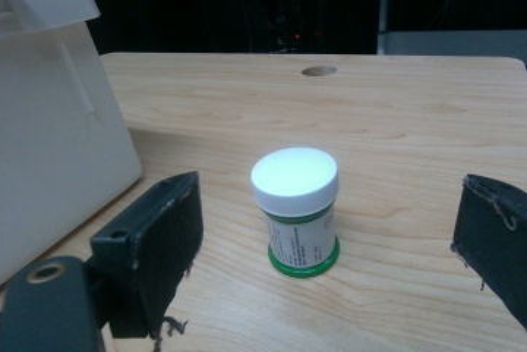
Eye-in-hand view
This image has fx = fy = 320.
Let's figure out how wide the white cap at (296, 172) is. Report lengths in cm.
3.7 cm wide.
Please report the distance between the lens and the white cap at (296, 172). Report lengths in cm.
The white cap at (296, 172) sits about 14.5 cm away.
